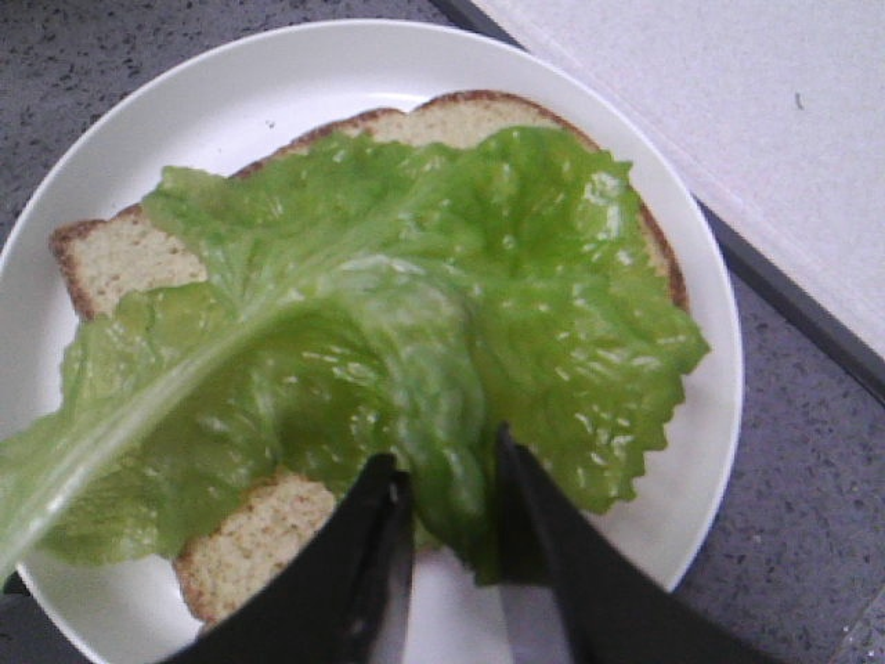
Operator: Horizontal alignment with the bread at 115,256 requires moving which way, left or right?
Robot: left
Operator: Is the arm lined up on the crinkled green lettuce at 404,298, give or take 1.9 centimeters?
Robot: No
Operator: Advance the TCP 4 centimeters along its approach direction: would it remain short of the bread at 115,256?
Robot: Yes
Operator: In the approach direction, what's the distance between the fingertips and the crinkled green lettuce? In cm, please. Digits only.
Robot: 1.7
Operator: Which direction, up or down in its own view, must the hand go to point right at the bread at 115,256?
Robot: up
